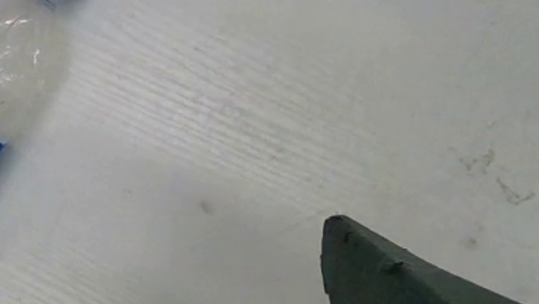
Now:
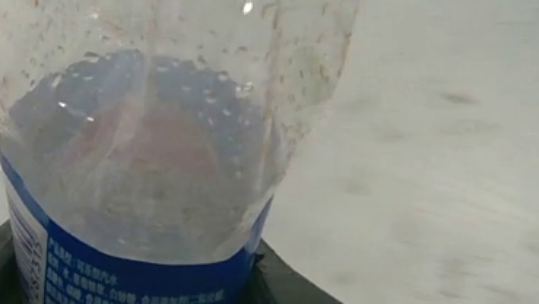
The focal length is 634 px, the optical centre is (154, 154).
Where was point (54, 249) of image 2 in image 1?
on the gripper
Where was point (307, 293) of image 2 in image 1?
on the gripper
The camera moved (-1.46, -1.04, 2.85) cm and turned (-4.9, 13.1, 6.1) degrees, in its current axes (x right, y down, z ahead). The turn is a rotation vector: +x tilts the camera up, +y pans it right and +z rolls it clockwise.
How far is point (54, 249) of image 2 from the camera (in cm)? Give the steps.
Same point in image 1: it moves with the camera, so can't triangulate
Depth ≈ 9.3 cm
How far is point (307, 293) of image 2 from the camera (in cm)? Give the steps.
Same point in image 1: it moves with the camera, so can't triangulate
Depth ≈ 9.6 cm
